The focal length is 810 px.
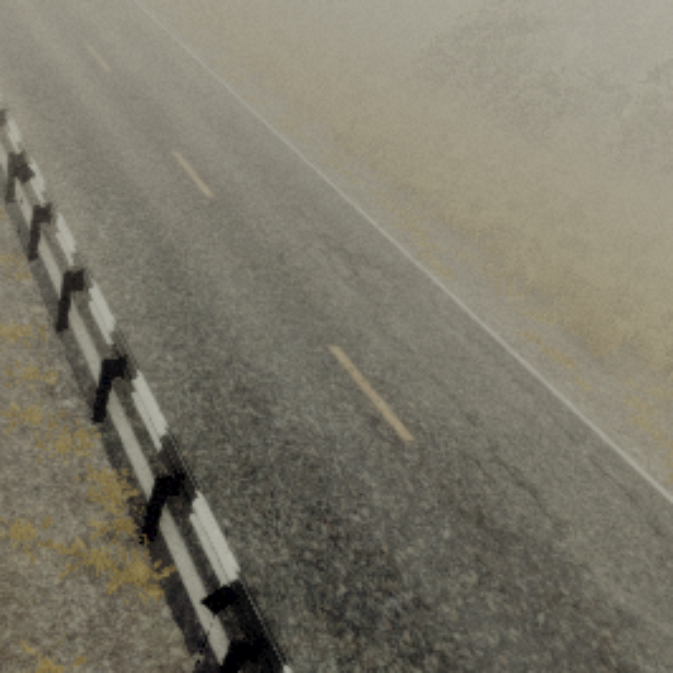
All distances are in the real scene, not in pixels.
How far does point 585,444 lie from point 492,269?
6.20m

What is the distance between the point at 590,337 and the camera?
1638 cm

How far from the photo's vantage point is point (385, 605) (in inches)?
306

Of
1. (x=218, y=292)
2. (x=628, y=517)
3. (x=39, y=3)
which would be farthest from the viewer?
(x=39, y=3)

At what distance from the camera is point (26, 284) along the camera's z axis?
1145 centimetres

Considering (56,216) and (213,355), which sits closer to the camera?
(213,355)

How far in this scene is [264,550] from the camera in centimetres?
793

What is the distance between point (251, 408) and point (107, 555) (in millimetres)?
3154

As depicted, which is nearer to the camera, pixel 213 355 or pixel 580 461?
pixel 213 355

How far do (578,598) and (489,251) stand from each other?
11.0 meters

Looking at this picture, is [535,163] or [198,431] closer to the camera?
[198,431]

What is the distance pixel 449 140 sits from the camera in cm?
2622

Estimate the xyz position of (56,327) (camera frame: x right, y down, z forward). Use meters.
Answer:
(-3.71, -0.11, 10.53)

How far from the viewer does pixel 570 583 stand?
9.05 metres

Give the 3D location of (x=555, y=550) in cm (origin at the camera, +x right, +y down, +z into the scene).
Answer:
(245, 250, 951)

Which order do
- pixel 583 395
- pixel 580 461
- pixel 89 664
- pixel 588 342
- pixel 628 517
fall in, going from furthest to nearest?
pixel 588 342
pixel 583 395
pixel 580 461
pixel 628 517
pixel 89 664

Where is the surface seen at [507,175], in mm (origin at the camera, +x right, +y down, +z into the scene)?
(4432, -4079, 25084)

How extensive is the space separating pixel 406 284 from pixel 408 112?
13.8 meters

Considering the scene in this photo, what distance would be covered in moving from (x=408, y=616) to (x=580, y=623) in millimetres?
1963

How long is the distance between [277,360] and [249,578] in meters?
4.24

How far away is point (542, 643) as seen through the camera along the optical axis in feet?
26.3

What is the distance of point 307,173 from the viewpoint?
19290 millimetres

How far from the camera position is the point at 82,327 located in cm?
1065
